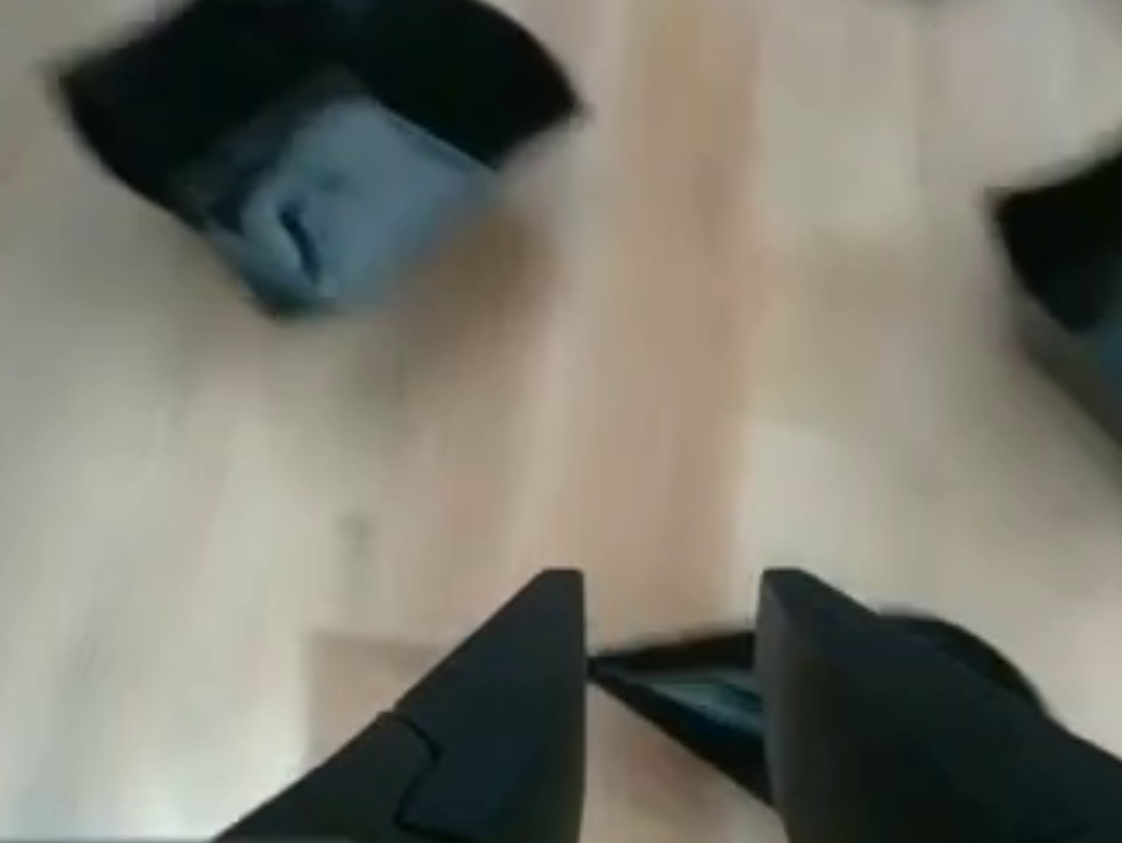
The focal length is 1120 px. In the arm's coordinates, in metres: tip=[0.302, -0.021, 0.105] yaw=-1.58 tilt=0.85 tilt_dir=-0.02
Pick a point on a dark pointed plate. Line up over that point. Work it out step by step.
Dark pointed plate: pixel (671, 703)
Going straight down, the gripper lands at: (624, 825)
Gap right in the image ≈ 0.008 m
Gap up in the image ≈ 0.019 m
Image right, in the arm's axes = (cos(yaw), sin(yaw)) = (cos(-1.58), sin(-1.58)) = (-0.009, -1.000)
Image up, in the arm's axes = (-sin(yaw), cos(yaw)) = (1.000, -0.009)
Move = gap right × image right + gap up × image up = 0.008 × (-0.009, -1.000) + 0.019 × (1.000, -0.009) = (0.019, -0.008) m
New position = tip + move = (0.302, -0.021) + (0.019, -0.008) = (0.321, -0.029) m
Length of the move = √(0.019² + (-0.008)²) = 0.021 m
Lined up before moving (within 0.02 m)? 0.021 ≥ 0.02, so no
